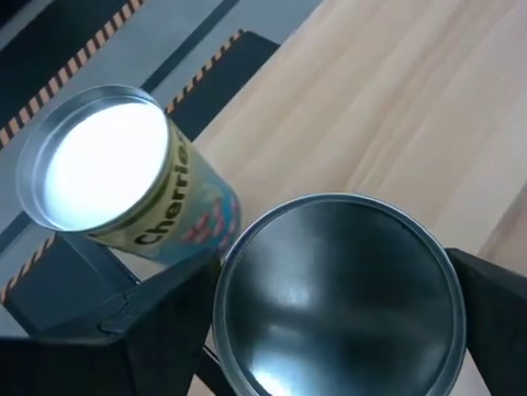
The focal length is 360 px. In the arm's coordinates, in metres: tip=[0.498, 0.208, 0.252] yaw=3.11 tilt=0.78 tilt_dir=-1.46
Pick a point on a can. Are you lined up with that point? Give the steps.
Can: at (337, 296)
Going straight down, the gripper lands at: (332, 263)
Gap right in the image ~ 0.001 m
Gap up in the image ~ -0.011 m
Image right, in the arm's axes = (cos(yaw), sin(yaw)) = (cos(3.11), sin(3.11)) = (-1.000, 0.032)
Image up, in the arm's axes = (-sin(yaw), cos(yaw)) = (-0.032, -1.000)
Move = gap right * image right + gap up * image up = 0.001 * (-1.000, 0.032) + (-0.011) * (-0.032, -1.000) = (-0.001, 0.011) m
Target = tip + move = (0.498, 0.208) + (-0.001, 0.011) = (0.497, 0.219) m
Distance to move = sqrt((-0.001)**2 + 0.011**2) = 0.011 m
Lined up (within 0.02 m)? 0.011 < 0.02, so yes
